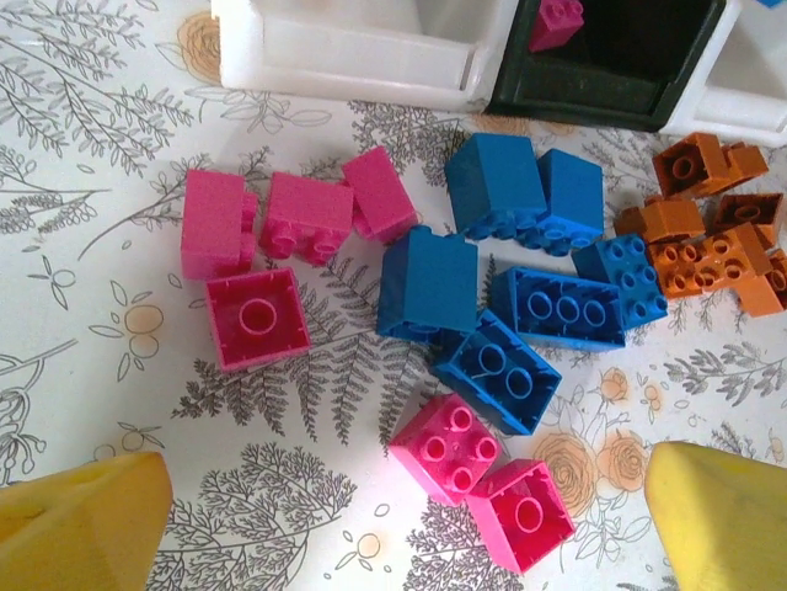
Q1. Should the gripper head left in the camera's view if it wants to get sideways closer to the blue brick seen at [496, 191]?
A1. no

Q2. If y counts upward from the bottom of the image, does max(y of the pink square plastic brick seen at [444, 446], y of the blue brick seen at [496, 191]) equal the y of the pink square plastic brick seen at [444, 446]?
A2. no

